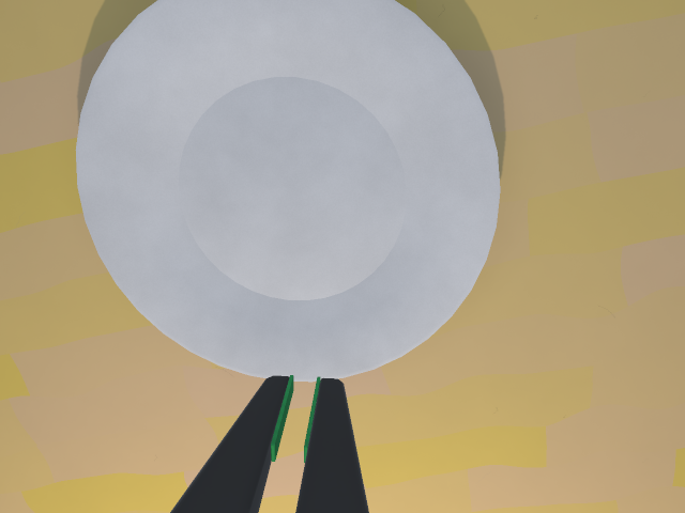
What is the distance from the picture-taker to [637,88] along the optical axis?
0.869ft

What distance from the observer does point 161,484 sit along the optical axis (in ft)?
1.329

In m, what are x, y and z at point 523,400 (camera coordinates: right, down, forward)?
(0.134, 0.107, 0.347)

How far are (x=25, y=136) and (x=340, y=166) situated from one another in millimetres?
198

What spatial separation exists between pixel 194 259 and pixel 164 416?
0.468 ft

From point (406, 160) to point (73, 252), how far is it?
0.763 ft

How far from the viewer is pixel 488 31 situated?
261 mm

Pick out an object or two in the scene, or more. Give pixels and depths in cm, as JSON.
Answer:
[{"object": "plate", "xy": [288, 181], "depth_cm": 29.7}]

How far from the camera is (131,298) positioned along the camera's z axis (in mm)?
314

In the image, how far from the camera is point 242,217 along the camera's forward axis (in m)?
0.308

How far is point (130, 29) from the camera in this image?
254 millimetres

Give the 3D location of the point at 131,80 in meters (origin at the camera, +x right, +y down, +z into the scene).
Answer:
(-0.117, -0.098, 0.269)

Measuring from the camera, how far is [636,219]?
29.2cm

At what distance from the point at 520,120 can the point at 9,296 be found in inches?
14.39

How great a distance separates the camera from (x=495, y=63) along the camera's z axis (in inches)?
10.49
